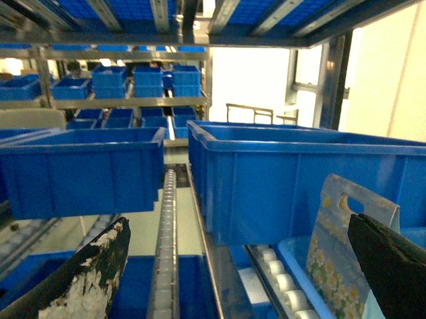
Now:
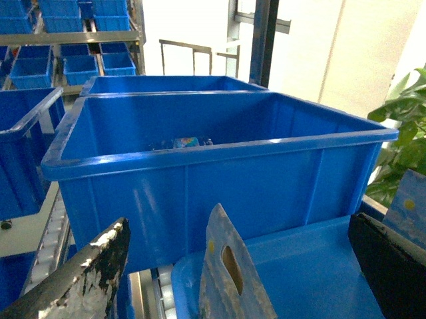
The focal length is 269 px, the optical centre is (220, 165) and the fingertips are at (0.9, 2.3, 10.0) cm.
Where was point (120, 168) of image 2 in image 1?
[257, 148]
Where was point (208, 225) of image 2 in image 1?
[321, 191]
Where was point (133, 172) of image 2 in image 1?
[264, 153]
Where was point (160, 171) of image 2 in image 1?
[281, 155]
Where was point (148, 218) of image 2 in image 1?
[267, 193]
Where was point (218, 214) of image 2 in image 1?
[333, 178]
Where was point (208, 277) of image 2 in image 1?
[320, 233]
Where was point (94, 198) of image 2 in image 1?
[235, 169]
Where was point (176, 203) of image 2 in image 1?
[288, 183]
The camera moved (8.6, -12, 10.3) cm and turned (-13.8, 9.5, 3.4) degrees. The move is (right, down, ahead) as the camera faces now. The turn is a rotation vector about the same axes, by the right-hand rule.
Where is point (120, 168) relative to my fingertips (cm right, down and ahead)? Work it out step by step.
Match in image 1: (257, 148)
Lens distortion: small
Corrected for the turn = (257, 148) rotated by (13.8, -9.5, -3.4) degrees = (210, 80)
Disparity in x = 210 − 120 = 90 px
Pixels from centre = 210 − 220 = -10 px
Depth = (focal length × move right − pixels from centre × move ahead) ÷ disparity = (269 × 8.6 − (-10) × 10.3) ÷ 90 = (2313.4 − (-103)) ÷ 90 = 2416.4 ÷ 90 = 26.8 cm
Right of the camera = (x − centre x) × depth ÷ focal length = (120 − 220) × 26.8 ÷ 269 = -10.0 cm
Down from the camera = (y − centre y) × depth ÷ focal length = (168 − 165) × 26.8 ÷ 269 = 0.3 cm
From the fingertips = (right, down, depth) − fingertips = (-10.0, 0.3, 26.8) − (0.9, 2.3, 10.0) = (-10.9, -2.0, 16.8) cm
Is that point where the fingertips would close? no
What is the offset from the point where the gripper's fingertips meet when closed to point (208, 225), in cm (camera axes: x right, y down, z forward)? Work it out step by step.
Match in image 1: (321, 191)
Lens distortion: small
Corrected for the turn = (321, 191) rotated by (13.8, -9.5, -3.4) degrees = (273, 122)
Disparity in y = 122 − 225 = -103 px
Pixels from centre = 122 − 165 = -43 px
Depth = (focal length × move down − pixels from centre × move ahead) ÷ disparity = (269 × (-12) − (-43) × 10.3) ÷ (-103) = (-3228 − (-442.9)) ÷ (-103) = -2785.1 ÷ (-103) = 27.0 cm
Right of the camera = (x − centre x) × depth ÷ focal length = (208 − 220) × 27.0 ÷ 269 = -1.2 cm
Down from the camera = (y − centre y) × depth ÷ focal length = (225 − 165) × 27.0 ÷ 269 = 6.0 cm
From the fingertips = (right, down, depth) − fingertips = (-1.2, 6.0, 27.0) − (0.9, 2.3, 10.0) = (-2.1, 3.7, 17.0) cm
Is that point where the fingertips would close? no
